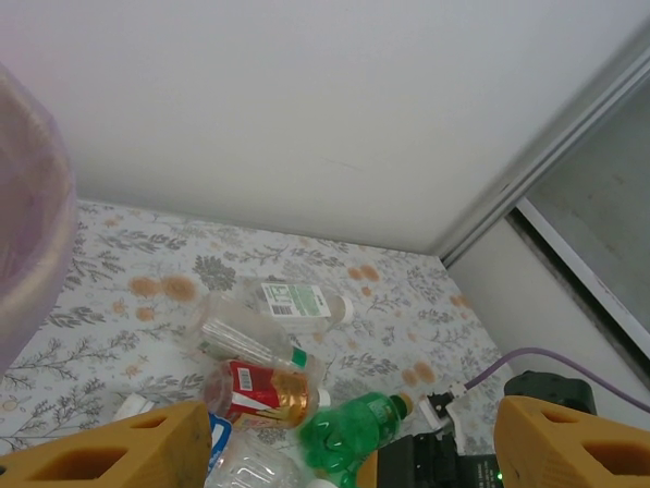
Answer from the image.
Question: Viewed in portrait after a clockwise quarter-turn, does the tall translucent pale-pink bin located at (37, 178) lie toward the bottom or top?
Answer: Top

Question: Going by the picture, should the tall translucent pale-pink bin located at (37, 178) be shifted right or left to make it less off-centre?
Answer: Right

